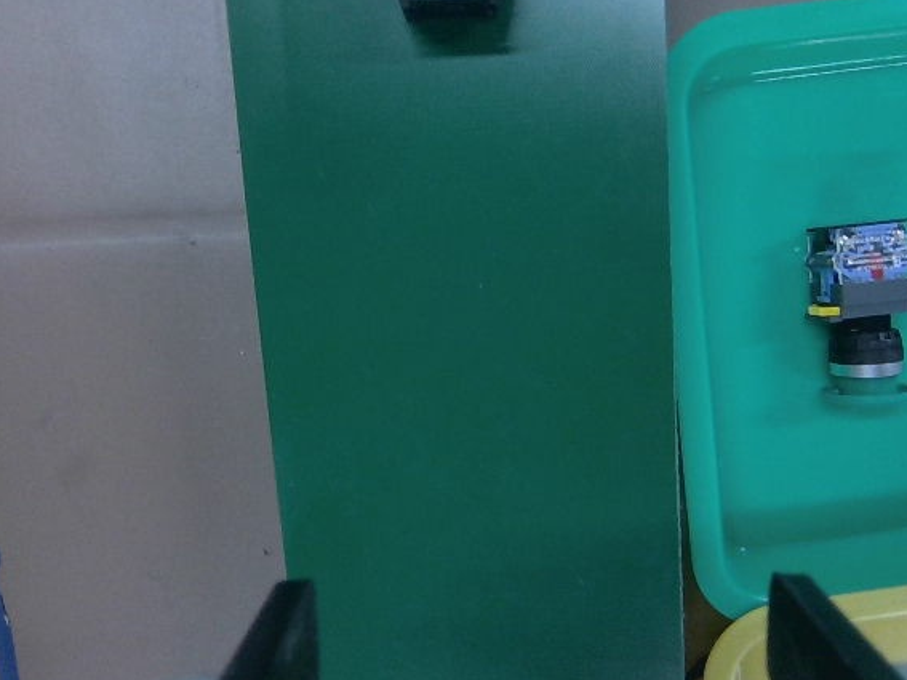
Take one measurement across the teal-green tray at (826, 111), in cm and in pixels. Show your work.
True size: about 25.1 cm
Edge pixels: (829, 1), (839, 590)
Size in the image = sqrt((839 - 829)^2 + (590 - 1)^2) = 589 px
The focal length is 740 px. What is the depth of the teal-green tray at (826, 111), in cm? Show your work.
Depth = focal length * true size / size in the image = 740 * 25.1 / 589 = 31.5 cm
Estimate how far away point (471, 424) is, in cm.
26.7
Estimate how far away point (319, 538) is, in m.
0.271
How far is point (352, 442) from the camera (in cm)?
26.7
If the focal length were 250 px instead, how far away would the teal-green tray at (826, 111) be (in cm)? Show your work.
Depth = focal length * true size / size in the image = 250 * 25.1 / 589 = 10.7 cm
